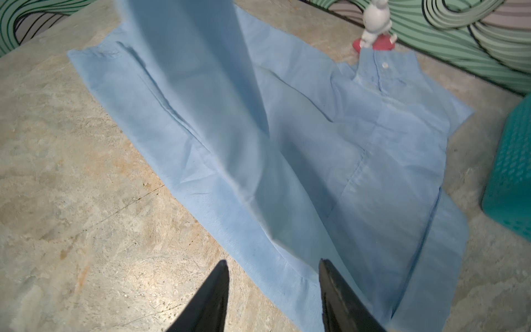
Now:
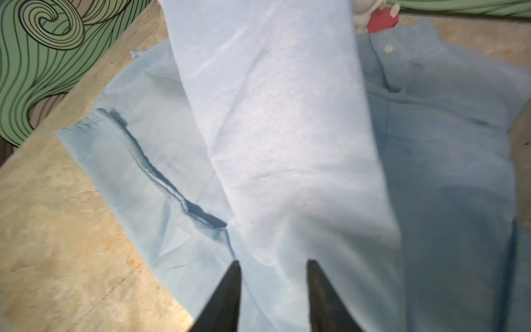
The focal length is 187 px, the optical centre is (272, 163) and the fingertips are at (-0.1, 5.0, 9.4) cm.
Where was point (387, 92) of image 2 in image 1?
[380, 94]
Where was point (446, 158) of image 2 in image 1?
[410, 146]
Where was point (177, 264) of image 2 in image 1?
[199, 191]
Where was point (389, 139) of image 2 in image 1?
[376, 127]
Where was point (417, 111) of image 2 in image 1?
[397, 111]
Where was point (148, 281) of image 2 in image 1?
[165, 202]
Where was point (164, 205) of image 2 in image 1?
[186, 144]
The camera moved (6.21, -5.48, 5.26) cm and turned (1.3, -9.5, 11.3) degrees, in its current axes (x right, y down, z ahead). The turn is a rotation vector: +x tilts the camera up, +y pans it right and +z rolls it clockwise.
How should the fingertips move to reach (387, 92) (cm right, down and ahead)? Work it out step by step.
Same point in image 1: (380, 94)
Lens distortion: small
With the camera's turn undone = (380, 94) rotated by (-1.3, 9.5, -11.3) degrees = (407, 66)
Disparity in y = 66 - 92 = -26 px
Pixels from centre = 66 - 163 = -97 px
Depth = (focal length * move down - pixels from centre * move ahead) / disparity = (187 * (-5.48) - (-97) * 5.26) / (-26) = (-1024.76 - (-510.22)) / (-26) = -514.54 / (-26) = 19.8 cm
Right of the camera: about 12.2 cm
Down from the camera: about -7.1 cm
From the fingertips = (right, down, depth) - fingertips = (12.2, -7.1, 19.8) - (-0.1, 5.0, 9.4) = (12.3, -12.1, 10.4) cm
Between the fingers? no
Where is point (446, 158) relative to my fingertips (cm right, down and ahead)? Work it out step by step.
Same point in image 1: (410, 146)
Lens distortion: small
With the camera's turn undone = (410, 146) rotated by (-1.3, 9.5, -11.3) degrees = (457, 114)
Disparity in y = 114 - 158 = -44 px
Pixels from centre = 114 - 163 = -49 px
Depth = (focal length * move down - pixels from centre * move ahead) / disparity = (187 * (-5.48) - (-49) * 5.26) / (-44) = (-1024.76 - (-257.74)) / (-44) = -767.02 / (-44) = 17.4 cm
Right of the camera = (x - centre x) * depth / focal length = (446 - 272) * 17.4 / 187 = 16.2 cm
Down from the camera = (y - centre y) * depth / focal length = (158 - 163) * 17.4 / 187 = -0.5 cm
From the fingertips = (right, down, depth) - fingertips = (16.2, -0.5, 17.4) - (-0.1, 5.0, 9.4) = (16.3, -5.5, 8.0) cm
Between the fingers? no
